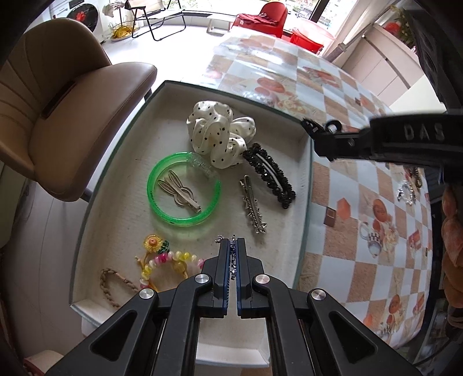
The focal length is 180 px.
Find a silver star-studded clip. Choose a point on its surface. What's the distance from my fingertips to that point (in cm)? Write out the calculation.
Where the fingertips would meet: at (233, 244), depth ≈ 13.1 cm
Silver star-studded clip: at (252, 207), depth ≈ 18.9 cm
Forward = object depth − fingertip depth = 18.9 − 13.1 = 5.8 cm
Right of the fingertips ≈ 2.1 cm
Down from the fingertips ≈ -2.5 cm
Distance = √(forward² + right² + down²) = √(5.8² + 2.1² + (-2.5)²) = 6.7 cm
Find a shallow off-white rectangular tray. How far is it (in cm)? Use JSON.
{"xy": [301, 185], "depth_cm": 20.0}
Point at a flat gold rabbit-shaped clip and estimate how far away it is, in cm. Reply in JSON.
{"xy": [178, 192], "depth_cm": 17.7}
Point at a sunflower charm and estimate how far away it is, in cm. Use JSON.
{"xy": [153, 243], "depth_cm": 15.3}
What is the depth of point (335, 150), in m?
0.112
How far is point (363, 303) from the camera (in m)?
0.186
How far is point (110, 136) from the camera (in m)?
0.349
